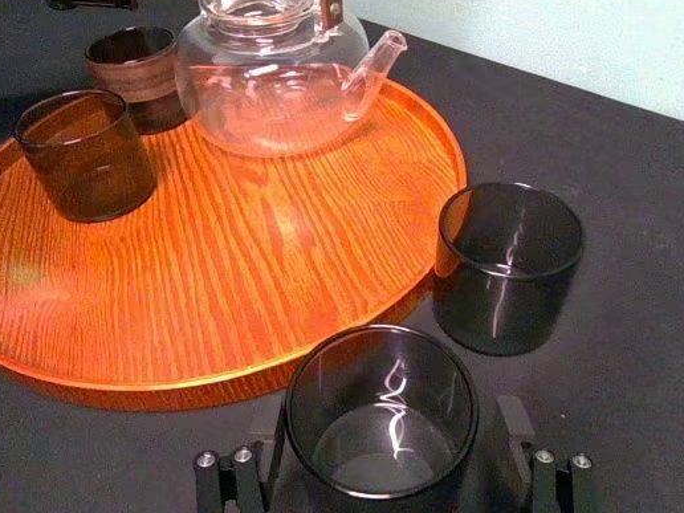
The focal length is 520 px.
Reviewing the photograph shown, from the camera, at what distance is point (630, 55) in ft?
1.37

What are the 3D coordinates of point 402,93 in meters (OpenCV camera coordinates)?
(0.049, -0.132, 0.421)

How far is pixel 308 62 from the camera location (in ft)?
1.11

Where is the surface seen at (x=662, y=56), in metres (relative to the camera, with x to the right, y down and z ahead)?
(0.257, -0.161, 0.401)

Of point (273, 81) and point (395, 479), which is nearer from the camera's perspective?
point (395, 479)

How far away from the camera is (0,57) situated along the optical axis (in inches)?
21.58

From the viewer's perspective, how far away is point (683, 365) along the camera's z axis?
24.6 centimetres

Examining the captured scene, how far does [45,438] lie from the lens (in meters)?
0.24

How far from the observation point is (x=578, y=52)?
0.45m

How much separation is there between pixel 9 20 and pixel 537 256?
0.66 metres

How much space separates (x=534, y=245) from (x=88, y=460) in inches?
9.36

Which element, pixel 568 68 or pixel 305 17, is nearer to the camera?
pixel 305 17

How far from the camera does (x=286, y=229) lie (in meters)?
0.33

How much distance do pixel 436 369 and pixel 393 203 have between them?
165mm

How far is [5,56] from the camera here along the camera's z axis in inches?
21.67

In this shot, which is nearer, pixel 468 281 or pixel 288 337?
pixel 468 281

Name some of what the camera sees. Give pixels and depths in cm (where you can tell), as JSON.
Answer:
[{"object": "round wooden tray", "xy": [145, 387], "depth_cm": 23.5}, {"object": "dark smoky glass", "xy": [382, 394]}]

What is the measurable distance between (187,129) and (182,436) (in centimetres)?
26.4
